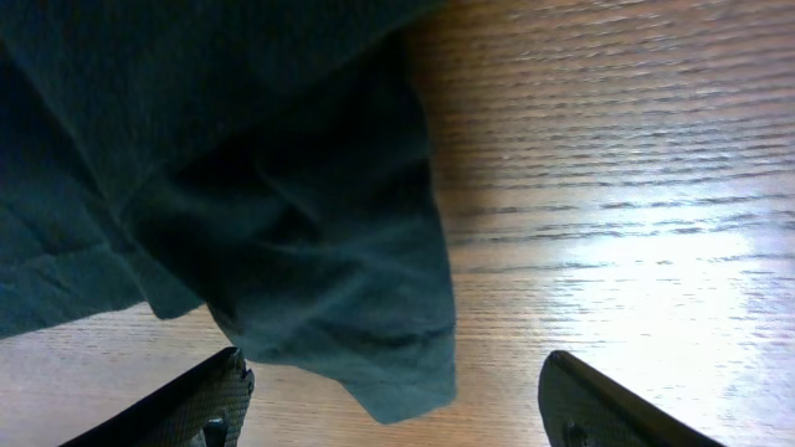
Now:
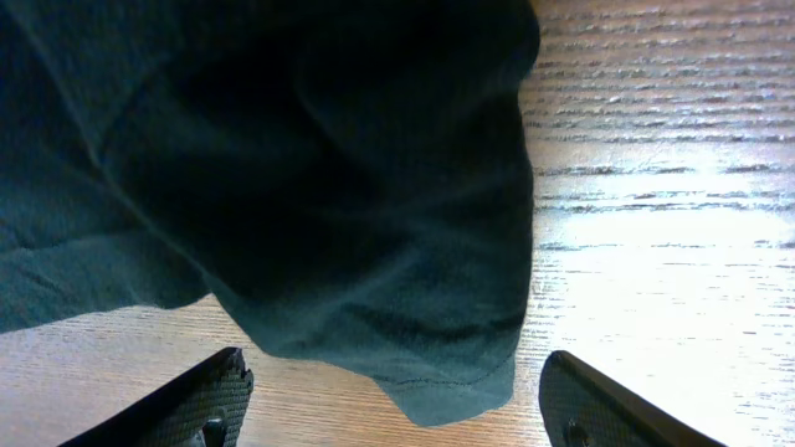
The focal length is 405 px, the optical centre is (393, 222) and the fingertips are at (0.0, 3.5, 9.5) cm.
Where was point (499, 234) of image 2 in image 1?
[421, 263]
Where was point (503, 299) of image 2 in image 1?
[433, 314]
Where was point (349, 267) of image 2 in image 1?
[308, 290]
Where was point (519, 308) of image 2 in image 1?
[447, 321]
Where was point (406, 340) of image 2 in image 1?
[358, 347]
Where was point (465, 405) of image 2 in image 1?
[414, 404]
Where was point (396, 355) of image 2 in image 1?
[352, 360]
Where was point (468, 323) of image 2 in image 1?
[407, 333]
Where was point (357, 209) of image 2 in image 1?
[310, 247]
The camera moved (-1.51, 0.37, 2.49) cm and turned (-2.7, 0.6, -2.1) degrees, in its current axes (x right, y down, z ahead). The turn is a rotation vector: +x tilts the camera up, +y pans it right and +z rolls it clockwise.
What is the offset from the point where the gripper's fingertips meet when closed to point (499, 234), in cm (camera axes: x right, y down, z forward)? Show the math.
Same point in image 1: (421, 263)
Lens distortion: small
Without the rotation = (421, 263) rotated by (2.7, -0.6, 2.1) degrees = (415, 245)
Disparity in x = 415 − 499 = -84 px
Pixels from centre = 415 − 393 = 22 px
Depth = (focal length × move right − pixels from centre × move ahead) ÷ disparity = (405 × (-1.51) − 22 × 2.49) ÷ (-84) = (-611.55 − 54.78) ÷ (-84) = -666.33 ÷ (-84) = 7.9 cm
Right of the camera = (x − centre x) × depth ÷ focal length = (499 − 393) × 7.9 ÷ 405 = 2.1 cm
Down from the camera = (y − centre y) × depth ÷ focal length = (234 − 222) × 7.9 ÷ 405 = 0.2 cm
From the fingertips = (right, down, depth) − fingertips = (2.1, 0.2, 7.9) − (0.0, 3.5, 9.5) = (2.1, -3.3, -1.6) cm
Between the fingers? no
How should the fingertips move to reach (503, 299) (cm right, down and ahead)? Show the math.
Same point in image 1: (433, 314)
Lens distortion: small
Without the rotation = (433, 314) rotated by (2.7, -0.6, 2.1) degrees = (425, 295)
Disparity in x = 425 − 503 = -78 px
Pixels from centre = 425 − 393 = 32 px
Depth = (focal length × move right − pixels from centre × move ahead) ÷ disparity = (405 × (-1.51) − 32 × 2.49) ÷ (-78) = (-611.55 − 79.68) ÷ (-78) = -691.23 ÷ (-78) = 8.9 cm
Right of the camera = (x − centre x) × depth ÷ focal length = (503 − 393) × 8.9 ÷ 405 = 2.4 cm
Down from the camera = (y − centre y) × depth ÷ focal length = (299 − 222) × 8.9 ÷ 405 = 1.7 cm
From the fingertips = (right, down, depth) − fingertips = (2.4, 1.7, 8.9) − (0.0, 3.5, 9.5) = (2.4, -1.8, -0.6) cm
Between the fingers? no
